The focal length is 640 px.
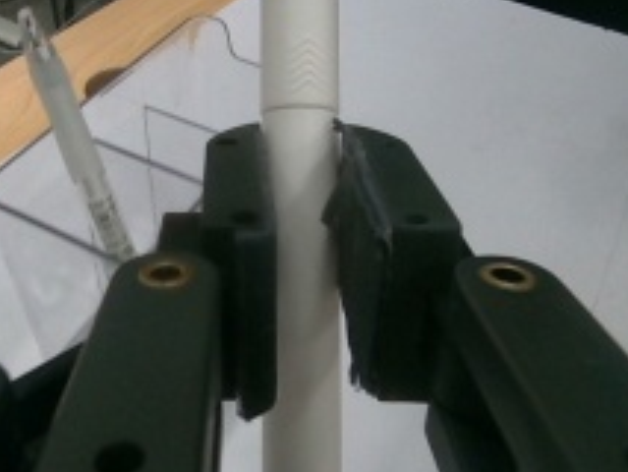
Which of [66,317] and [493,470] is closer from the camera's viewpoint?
[493,470]

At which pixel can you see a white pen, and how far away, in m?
(302, 110), 0.102 m

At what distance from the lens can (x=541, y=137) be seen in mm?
401

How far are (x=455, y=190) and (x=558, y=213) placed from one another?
5.5cm

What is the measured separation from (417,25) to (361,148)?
1.353 feet

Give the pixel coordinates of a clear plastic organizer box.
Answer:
[81,222]

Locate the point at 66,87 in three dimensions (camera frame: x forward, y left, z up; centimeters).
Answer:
(19.4, 7.8, 4.7)

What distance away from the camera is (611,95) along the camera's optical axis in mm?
443

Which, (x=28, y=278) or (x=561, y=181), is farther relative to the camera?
(x=561, y=181)

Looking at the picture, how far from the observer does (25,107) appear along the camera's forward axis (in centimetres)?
40.5

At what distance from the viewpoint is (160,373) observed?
63 millimetres

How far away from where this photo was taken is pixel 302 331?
0.103 meters

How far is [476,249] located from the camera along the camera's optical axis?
1.076 ft

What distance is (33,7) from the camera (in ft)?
5.754

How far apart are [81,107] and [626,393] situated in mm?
180

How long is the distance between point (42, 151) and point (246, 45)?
273 millimetres

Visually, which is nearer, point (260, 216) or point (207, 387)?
point (207, 387)

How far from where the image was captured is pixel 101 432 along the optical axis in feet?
0.181

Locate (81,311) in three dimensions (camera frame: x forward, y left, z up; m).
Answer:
(0.198, 0.074, -0.024)
